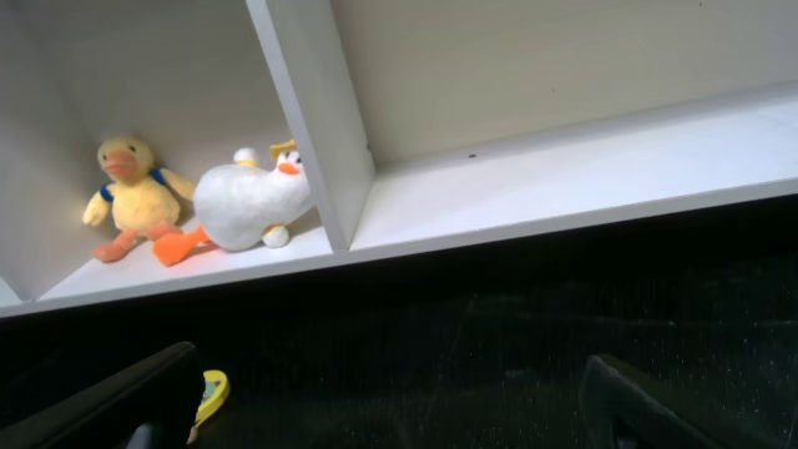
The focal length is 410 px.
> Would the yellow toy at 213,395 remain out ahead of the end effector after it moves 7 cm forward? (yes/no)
Yes
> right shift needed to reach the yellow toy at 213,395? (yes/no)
No
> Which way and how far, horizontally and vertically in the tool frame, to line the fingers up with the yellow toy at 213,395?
Left: 14.8 cm, then down: 19.6 cm
